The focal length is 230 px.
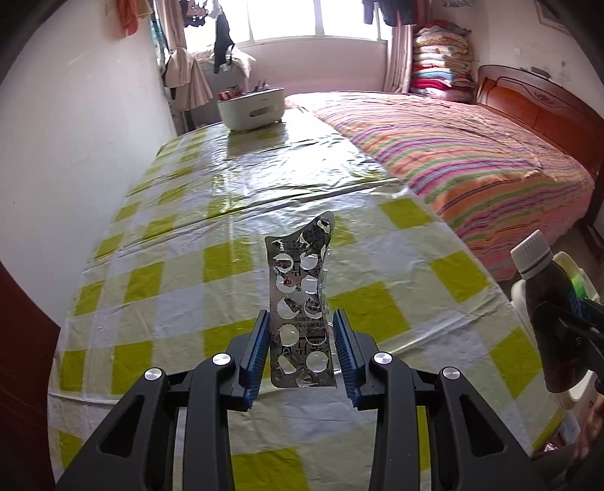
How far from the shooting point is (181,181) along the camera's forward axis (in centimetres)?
41.9

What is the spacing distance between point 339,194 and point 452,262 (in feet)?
0.581

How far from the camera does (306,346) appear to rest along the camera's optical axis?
0.114 metres

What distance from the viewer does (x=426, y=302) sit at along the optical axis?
0.181 m

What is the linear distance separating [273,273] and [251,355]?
59 mm

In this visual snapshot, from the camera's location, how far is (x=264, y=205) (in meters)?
0.312

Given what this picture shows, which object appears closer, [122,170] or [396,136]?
[396,136]

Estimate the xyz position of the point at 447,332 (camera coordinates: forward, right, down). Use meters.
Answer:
(0.158, 0.121, 0.063)

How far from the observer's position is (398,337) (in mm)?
163

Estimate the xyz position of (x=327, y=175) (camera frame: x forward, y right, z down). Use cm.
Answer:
(35.7, 4.2, -13.0)

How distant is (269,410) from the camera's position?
134 millimetres

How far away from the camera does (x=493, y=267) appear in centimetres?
46.1

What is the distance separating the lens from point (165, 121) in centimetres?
109.3

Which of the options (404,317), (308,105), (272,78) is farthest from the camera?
(272,78)

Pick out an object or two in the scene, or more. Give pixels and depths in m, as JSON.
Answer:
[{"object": "checked table", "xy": [159, 242], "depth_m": 0.281}, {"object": "striped bed", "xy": [472, 159], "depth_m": 0.383}, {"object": "empty blister pack", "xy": [302, 302], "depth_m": 0.125}, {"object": "white rounded plastic box", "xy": [251, 108], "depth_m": 0.566}, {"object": "long counter", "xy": [227, 212], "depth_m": 0.311}]

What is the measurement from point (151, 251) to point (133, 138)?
88.2 centimetres

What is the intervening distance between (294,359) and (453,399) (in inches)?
3.14

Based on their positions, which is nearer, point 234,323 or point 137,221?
point 234,323
